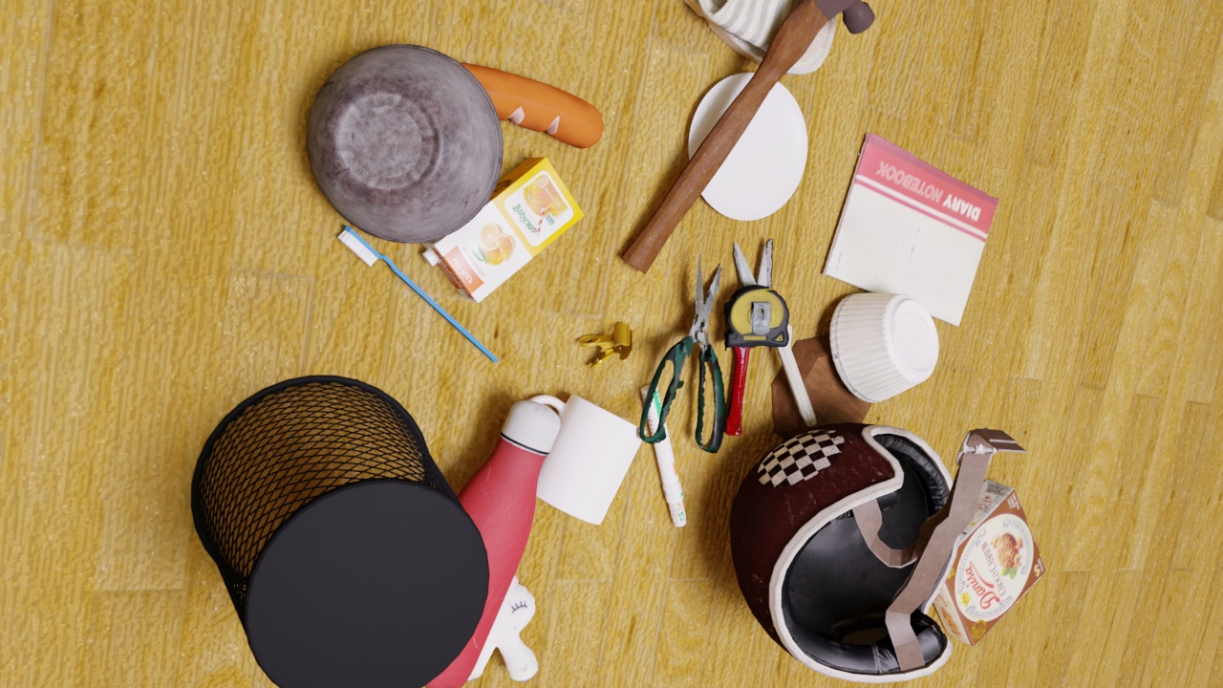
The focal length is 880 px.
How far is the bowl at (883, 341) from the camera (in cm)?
88.8
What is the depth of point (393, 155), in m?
0.591
